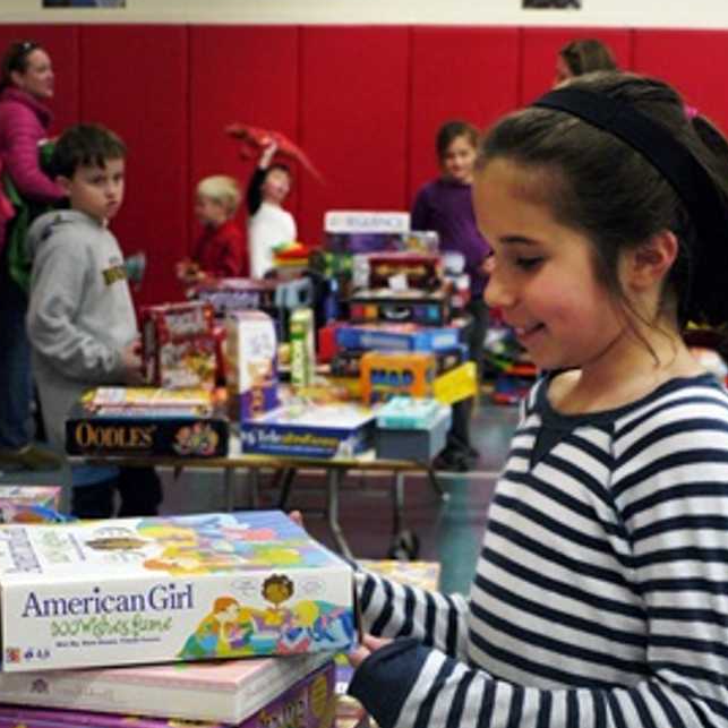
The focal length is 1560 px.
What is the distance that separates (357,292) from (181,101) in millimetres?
4492

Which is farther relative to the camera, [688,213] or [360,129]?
[360,129]

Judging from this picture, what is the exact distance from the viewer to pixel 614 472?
4.42ft

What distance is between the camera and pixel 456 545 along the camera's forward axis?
205 inches

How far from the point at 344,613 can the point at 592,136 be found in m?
0.48

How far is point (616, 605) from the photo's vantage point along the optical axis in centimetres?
133

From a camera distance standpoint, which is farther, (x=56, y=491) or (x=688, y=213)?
(x=56, y=491)

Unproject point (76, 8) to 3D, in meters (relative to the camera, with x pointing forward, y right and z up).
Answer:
(9.19, -1.70, 2.10)

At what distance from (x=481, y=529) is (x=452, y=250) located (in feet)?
5.57

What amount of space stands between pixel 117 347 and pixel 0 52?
523 centimetres

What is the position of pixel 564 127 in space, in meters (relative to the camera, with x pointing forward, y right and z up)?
(1.38, 0.18, 0.21)

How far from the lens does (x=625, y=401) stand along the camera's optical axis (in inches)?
54.7

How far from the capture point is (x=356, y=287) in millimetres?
4979

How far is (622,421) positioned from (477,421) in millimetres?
6440

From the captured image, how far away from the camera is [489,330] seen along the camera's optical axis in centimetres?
850

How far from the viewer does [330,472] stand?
4.58 meters

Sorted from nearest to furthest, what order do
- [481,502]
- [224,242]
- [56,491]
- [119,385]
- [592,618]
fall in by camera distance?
[592,618] → [56,491] → [119,385] → [481,502] → [224,242]

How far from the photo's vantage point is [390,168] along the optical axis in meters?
9.09

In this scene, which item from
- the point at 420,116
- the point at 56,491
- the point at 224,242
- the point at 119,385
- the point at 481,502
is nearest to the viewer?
the point at 56,491

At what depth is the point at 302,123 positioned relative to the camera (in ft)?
29.8

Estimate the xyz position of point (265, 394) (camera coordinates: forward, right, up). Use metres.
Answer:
(3.91, -0.25, -0.08)

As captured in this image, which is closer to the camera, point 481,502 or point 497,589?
point 497,589

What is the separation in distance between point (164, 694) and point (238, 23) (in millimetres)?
8134
